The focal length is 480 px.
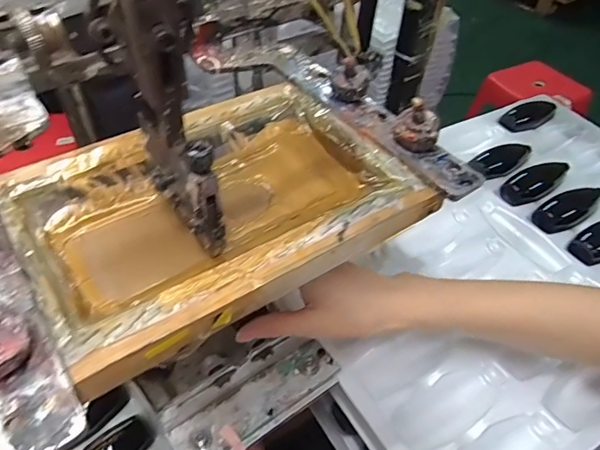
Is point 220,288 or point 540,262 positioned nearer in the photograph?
point 220,288

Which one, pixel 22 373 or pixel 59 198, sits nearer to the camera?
pixel 22 373

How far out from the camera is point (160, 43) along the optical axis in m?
0.219

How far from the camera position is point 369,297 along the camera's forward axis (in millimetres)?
366

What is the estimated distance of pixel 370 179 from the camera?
1.094 ft

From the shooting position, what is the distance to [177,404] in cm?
34.2

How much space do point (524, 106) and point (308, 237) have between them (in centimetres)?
57.5

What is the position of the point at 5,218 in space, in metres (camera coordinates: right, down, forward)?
(-0.171, -0.004, 0.278)

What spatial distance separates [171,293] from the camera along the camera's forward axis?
247 millimetres

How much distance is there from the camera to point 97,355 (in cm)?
22.3

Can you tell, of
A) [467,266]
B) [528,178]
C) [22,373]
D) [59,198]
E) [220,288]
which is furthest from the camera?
[528,178]

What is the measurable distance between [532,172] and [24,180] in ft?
1.884

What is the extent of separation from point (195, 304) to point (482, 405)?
27.9cm

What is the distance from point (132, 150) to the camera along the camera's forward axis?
323 millimetres

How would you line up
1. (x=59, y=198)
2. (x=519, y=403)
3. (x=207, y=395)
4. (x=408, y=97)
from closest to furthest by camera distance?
(x=59, y=198)
(x=207, y=395)
(x=519, y=403)
(x=408, y=97)

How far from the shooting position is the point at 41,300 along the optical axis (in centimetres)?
24.1

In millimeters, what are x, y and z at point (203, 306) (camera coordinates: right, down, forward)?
(-48, 41, 243)

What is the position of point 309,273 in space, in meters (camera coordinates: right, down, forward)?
(0.005, 0.027, 0.271)

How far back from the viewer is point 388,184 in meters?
0.320

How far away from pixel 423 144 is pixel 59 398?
25.4 centimetres

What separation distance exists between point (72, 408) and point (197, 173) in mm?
119

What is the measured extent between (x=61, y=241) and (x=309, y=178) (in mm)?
165

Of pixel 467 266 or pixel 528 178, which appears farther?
pixel 528 178
